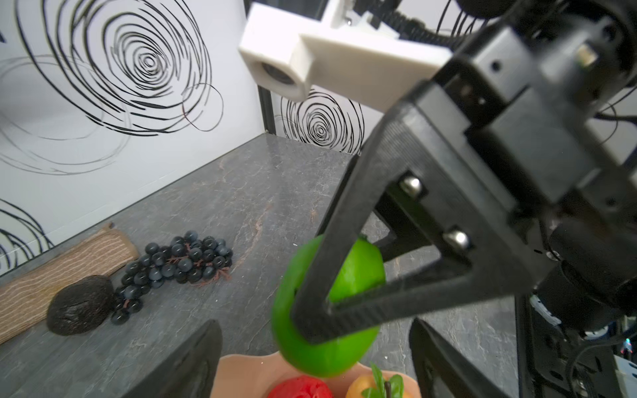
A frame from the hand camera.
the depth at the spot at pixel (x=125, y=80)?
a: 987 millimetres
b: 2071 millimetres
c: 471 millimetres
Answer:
c
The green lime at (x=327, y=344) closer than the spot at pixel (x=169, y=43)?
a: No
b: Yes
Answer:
b
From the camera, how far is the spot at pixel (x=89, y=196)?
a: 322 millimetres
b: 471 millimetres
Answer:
b
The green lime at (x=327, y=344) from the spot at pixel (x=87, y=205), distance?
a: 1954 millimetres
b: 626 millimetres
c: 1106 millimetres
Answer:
b
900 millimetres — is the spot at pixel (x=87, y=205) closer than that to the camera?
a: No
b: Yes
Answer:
b
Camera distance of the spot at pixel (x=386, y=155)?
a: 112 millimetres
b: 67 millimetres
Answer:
b
